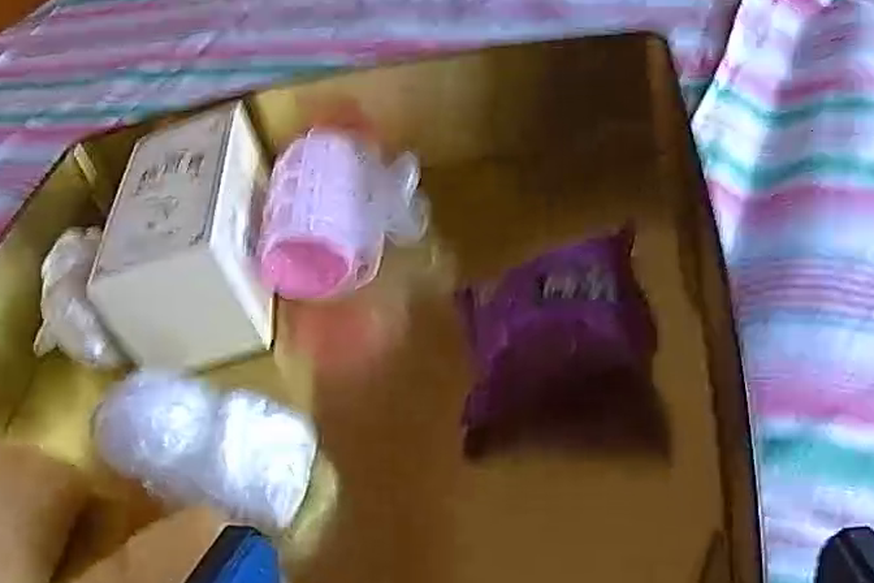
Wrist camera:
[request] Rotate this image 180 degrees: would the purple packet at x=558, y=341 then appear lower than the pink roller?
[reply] No.
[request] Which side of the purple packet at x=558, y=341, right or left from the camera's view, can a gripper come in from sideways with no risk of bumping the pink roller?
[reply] Right.
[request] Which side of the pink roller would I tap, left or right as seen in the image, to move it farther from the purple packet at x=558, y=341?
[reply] Right.
